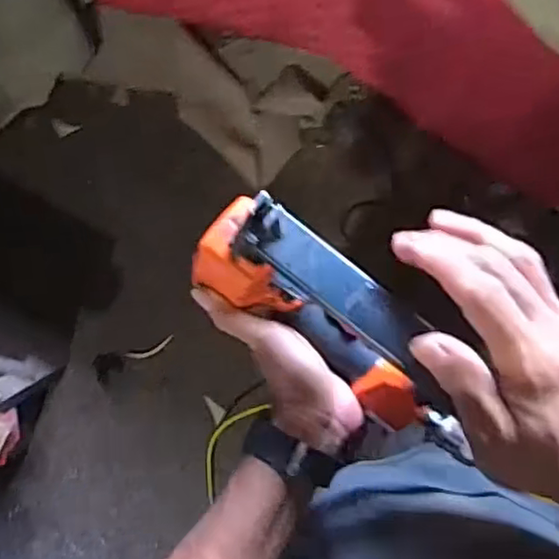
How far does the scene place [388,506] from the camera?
18.28 inches

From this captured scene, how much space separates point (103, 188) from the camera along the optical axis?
1.584 metres

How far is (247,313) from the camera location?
17.44 inches

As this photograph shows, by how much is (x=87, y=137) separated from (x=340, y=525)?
132.7cm

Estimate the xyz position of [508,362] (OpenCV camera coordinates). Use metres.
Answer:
(0.105, 0.043, 0.318)

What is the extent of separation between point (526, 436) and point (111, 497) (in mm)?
1299

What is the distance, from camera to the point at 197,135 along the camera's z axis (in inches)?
60.05

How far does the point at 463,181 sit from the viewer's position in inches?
63.20

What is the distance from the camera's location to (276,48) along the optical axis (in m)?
1.451

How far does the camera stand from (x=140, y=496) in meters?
1.444

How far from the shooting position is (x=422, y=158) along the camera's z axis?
1562 mm

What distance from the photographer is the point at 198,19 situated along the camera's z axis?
4.719 feet

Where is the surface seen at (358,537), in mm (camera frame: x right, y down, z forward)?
(51, 182, 426)

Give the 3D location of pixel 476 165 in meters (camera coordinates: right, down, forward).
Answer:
(0.436, -0.253, 1.591)
